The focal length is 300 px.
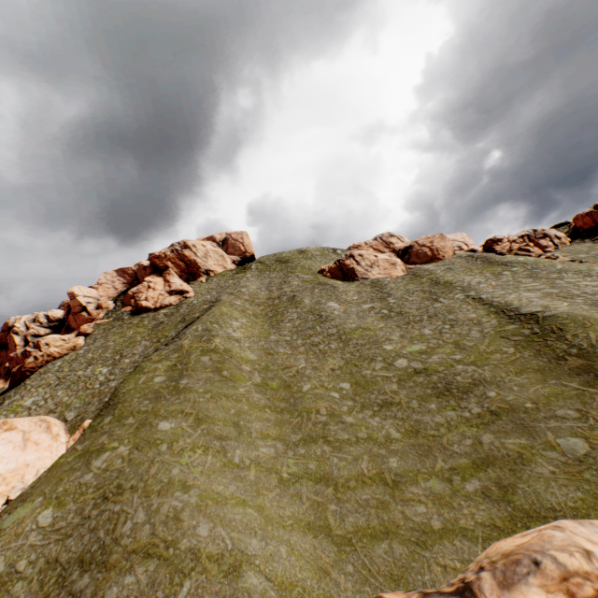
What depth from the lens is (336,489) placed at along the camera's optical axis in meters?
16.7

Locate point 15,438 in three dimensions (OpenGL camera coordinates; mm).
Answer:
(-20377, -10037, -21484)

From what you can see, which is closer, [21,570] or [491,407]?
[21,570]

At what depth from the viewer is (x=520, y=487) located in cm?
1432

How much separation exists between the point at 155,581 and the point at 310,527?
6.78 m

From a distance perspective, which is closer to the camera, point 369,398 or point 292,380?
point 369,398

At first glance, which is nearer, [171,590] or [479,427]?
[171,590]

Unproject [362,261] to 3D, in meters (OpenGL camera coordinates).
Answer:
(12.37, 7.42, -58.62)

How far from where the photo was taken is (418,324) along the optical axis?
111ft

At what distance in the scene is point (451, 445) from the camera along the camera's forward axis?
1792 cm

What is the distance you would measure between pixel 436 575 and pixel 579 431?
35.9ft

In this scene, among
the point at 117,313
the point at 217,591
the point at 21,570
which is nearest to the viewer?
the point at 217,591

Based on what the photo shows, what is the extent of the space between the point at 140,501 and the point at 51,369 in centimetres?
4268

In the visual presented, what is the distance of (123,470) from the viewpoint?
1761 cm

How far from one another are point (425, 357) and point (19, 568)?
2866 cm

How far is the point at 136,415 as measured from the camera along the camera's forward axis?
22.7 meters

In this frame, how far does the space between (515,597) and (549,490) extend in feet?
22.2

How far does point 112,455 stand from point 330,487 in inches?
542

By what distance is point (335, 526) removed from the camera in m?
14.6

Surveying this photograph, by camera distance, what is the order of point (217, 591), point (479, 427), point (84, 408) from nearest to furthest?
1. point (217, 591)
2. point (479, 427)
3. point (84, 408)

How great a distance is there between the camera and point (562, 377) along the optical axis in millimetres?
19641

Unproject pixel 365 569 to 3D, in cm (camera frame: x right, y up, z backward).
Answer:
(281, -1139, -1259)

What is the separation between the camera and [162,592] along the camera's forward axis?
11.3 m
